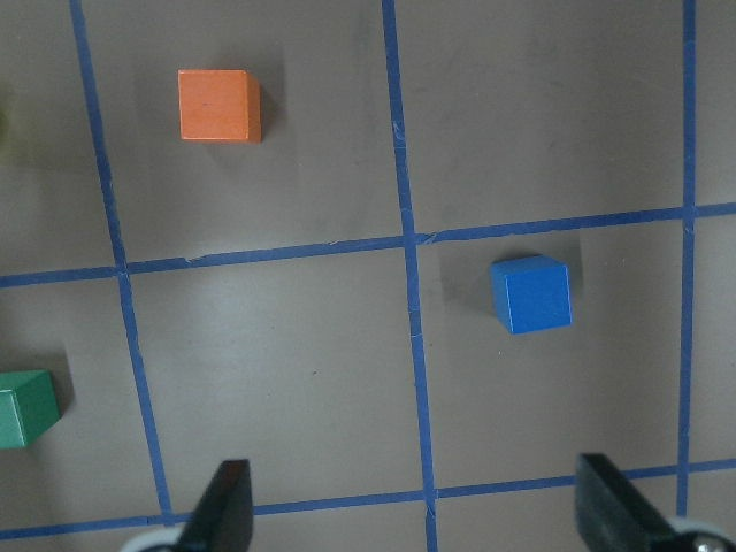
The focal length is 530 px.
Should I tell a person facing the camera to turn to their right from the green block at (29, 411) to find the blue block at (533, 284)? no
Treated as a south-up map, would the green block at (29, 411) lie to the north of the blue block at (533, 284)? yes
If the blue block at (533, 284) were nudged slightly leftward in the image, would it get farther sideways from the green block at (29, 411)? no
